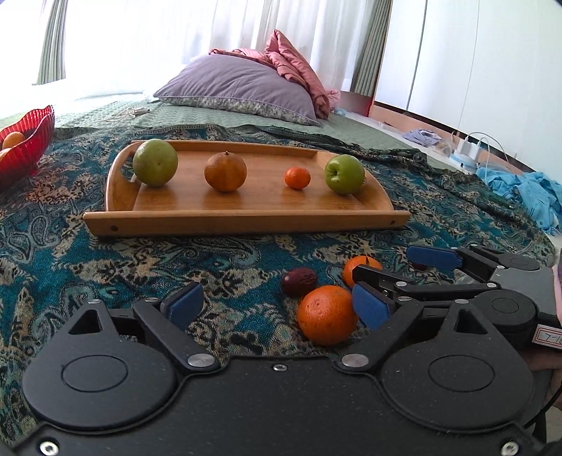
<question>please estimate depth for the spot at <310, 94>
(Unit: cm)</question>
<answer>Maybe 105.9 centimeters.</answer>
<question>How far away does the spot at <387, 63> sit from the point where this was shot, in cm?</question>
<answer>The depth is 145.7 centimeters.</answer>
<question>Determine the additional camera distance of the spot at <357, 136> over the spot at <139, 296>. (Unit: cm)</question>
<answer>That's about 75.5 centimeters.</answer>
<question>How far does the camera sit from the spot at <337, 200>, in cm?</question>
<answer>About 35.4 centimeters.</answer>
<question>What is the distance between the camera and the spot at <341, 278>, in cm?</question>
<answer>22.6 centimeters from the camera.</answer>
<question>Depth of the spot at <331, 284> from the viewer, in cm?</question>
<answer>That's 21.7 centimeters.</answer>
